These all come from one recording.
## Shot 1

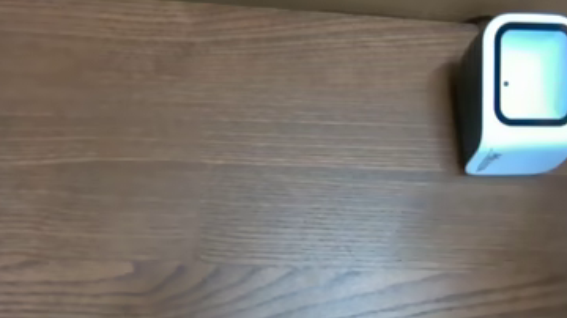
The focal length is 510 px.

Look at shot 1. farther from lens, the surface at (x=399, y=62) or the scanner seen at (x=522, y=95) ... the surface at (x=399, y=62)
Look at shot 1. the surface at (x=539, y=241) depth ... 44.8 cm
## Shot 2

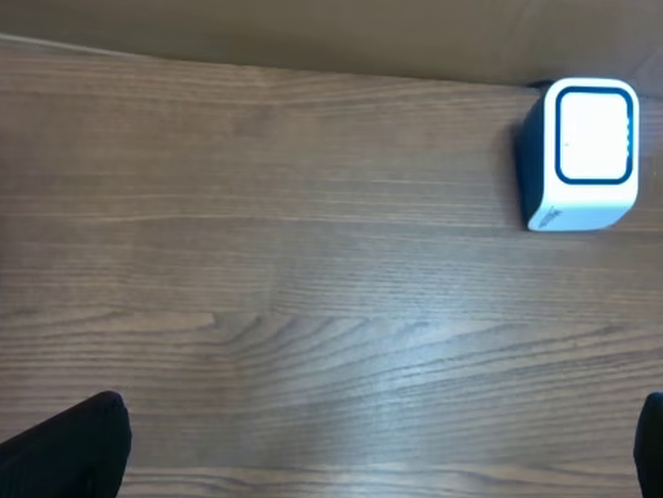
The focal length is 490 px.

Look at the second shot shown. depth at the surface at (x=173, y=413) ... 40.6 cm
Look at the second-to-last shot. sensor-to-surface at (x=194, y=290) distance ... 41.4 cm
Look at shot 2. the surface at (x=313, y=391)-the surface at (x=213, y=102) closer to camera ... the surface at (x=313, y=391)
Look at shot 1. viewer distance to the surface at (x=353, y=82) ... 49.2 cm
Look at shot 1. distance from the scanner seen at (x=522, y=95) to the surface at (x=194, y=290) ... 31.2 cm
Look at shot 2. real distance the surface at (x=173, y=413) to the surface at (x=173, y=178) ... 21.0 cm
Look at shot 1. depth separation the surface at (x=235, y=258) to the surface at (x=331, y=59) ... 7.3 cm
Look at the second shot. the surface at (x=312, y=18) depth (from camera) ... 45.2 cm
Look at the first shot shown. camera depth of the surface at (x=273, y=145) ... 46.3 cm
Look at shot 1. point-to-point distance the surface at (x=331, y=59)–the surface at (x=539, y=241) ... 25.6 cm
